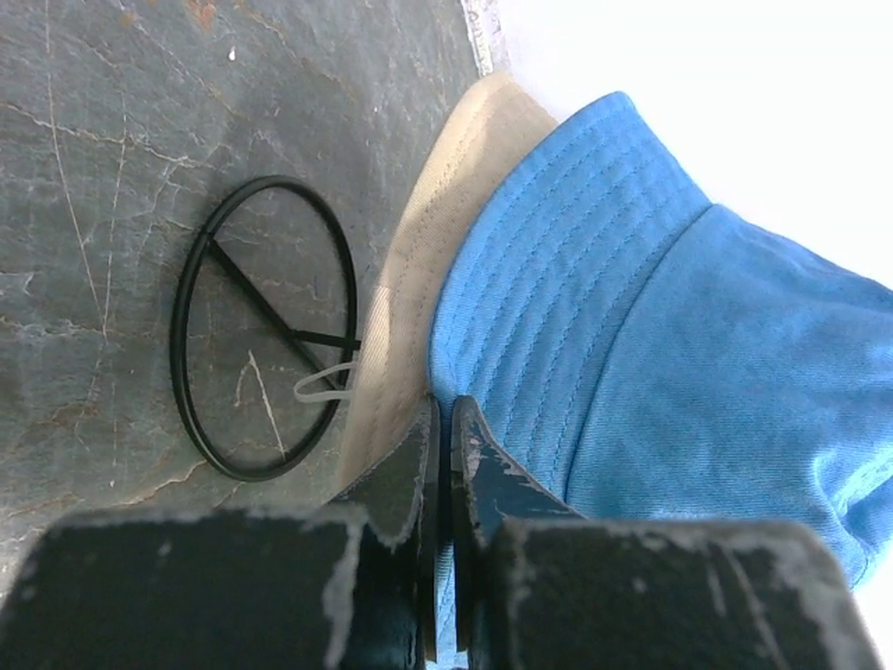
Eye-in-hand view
Q1. To tow the blue hat at pixel <674, 363> farther from the beige hat at pixel <494, 126>, which way should the robot drag it, left or right?
A1. Right.

Q2. If the robot collected items in top-down order as shown in the photo, which of the beige hat at pixel <494, 126> or the blue hat at pixel <674, 363> would be collected earlier?
A2. The beige hat.

Q3. Using top-left origin pixel coordinates, which of the beige hat at pixel <494, 126> or the blue hat at pixel <674, 363> has the maximum vertical coordinate?
A3. The blue hat.

Q4. If the beige hat at pixel <494, 126> is handed over to where the blue hat at pixel <674, 363> sits, which way does it travel in the image, right or left?
A4. Right.

